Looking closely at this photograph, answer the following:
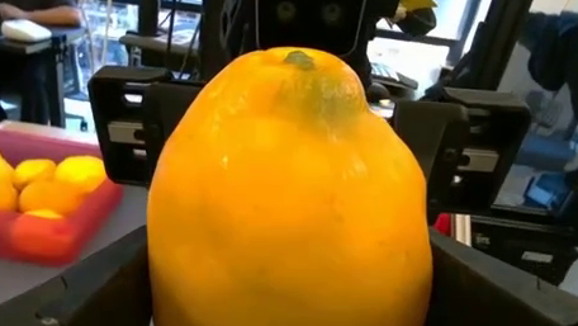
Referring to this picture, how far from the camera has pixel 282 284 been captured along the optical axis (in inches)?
2.94

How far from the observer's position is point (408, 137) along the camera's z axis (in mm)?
148

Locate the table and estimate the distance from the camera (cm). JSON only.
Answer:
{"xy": [55, 41], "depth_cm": 184.8}

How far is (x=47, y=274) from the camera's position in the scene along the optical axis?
40.4 centimetres

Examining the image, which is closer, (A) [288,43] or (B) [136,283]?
(B) [136,283]

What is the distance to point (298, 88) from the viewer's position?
0.08 meters

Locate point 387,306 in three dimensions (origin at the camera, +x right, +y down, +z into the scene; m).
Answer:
(0.019, 0.027, 0.080)

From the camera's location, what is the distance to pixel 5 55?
1883 millimetres

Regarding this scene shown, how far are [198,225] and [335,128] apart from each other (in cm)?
3.2

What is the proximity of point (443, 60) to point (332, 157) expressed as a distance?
3.75 meters

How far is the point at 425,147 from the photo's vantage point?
0.15m

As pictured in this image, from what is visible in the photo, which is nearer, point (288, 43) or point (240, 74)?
point (240, 74)

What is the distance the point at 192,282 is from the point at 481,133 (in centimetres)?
12.8

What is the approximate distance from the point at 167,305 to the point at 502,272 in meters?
0.07

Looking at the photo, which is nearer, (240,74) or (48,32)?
(240,74)

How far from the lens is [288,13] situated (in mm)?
166

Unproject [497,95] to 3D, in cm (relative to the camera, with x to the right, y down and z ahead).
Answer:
(7.9, -2.5, 16.4)

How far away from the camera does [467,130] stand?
0.493ft
